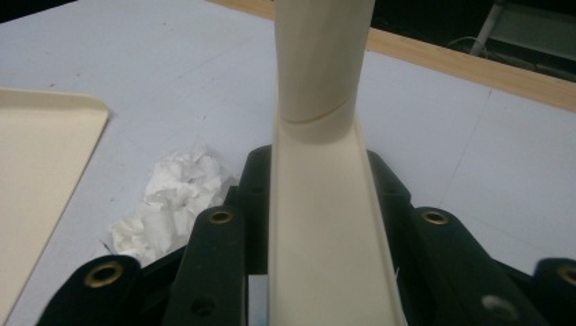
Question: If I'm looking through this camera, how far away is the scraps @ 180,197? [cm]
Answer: It's about 17.8 cm away.

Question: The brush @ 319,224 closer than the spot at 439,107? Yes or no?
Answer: Yes.

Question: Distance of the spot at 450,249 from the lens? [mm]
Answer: The camera is 61 mm from the spot at 450,249.

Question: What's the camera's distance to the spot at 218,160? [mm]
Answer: 199 mm or so.

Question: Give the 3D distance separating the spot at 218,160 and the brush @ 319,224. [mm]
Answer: Looks like 137 mm.

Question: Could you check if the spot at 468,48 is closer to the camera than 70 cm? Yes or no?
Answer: No.

